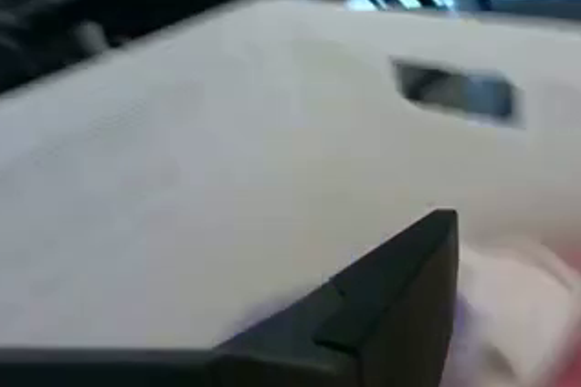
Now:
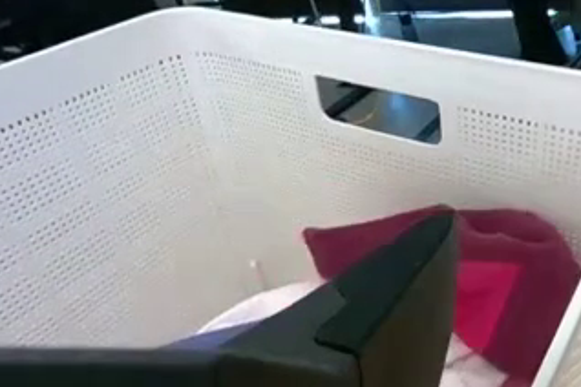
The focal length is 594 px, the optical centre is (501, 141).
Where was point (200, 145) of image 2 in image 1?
[285, 132]
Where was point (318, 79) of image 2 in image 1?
[397, 65]
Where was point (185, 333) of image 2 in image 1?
hidden
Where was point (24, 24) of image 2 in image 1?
[134, 15]
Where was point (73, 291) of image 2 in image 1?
[176, 275]
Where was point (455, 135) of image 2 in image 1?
[534, 116]
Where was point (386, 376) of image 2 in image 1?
on the gripper
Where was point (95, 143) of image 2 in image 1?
[189, 134]
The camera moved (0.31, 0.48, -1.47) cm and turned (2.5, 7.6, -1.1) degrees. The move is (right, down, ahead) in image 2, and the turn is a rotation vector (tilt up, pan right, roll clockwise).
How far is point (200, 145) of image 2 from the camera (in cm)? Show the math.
Same point in image 1: (285, 132)
Lens distortion: small
Corrected for the turn = (285, 132) rotated by (-2.5, -7.6, 1.1) degrees = (191, 153)
Parallax in x = 191 - 200 = -9 px, too small to triangulate
Depth ≈ 36.0 cm
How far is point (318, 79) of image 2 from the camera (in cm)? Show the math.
Same point in image 1: (397, 65)
Lens distortion: small
Corrected for the turn = (397, 65) rotated by (-2.5, -7.6, 1.1) degrees = (315, 86)
Parallax in y = 86 - 79 = 7 px, too small to triangulate
Depth ≈ 32.3 cm
